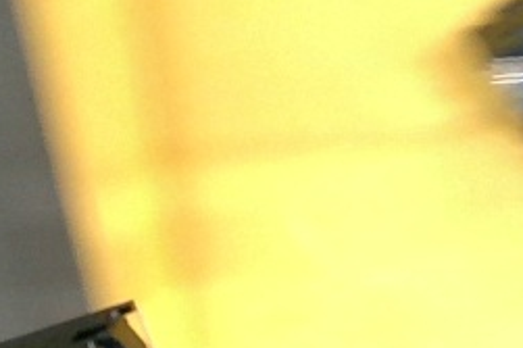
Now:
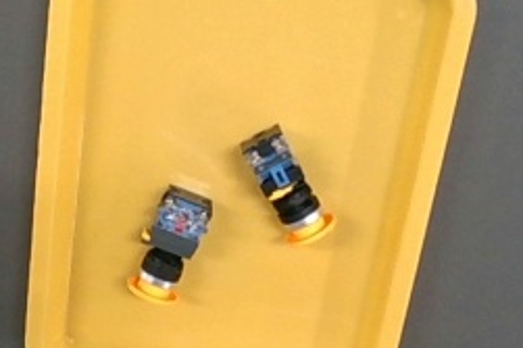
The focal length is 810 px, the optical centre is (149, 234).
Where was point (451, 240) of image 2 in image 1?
out of view
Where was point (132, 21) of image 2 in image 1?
out of view
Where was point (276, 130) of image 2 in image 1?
out of view
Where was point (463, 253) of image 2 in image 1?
out of view
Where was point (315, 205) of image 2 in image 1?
out of view
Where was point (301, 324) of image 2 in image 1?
out of view
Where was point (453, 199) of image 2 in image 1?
out of view
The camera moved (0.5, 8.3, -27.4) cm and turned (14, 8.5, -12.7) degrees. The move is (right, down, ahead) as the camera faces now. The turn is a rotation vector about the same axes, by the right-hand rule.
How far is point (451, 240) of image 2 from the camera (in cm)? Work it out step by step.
Match in image 1: out of view, so can't triangulate
Depth ≈ 57.2 cm
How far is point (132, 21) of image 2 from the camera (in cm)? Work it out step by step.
Match in image 1: out of view, so can't triangulate
Depth ≈ 53.8 cm
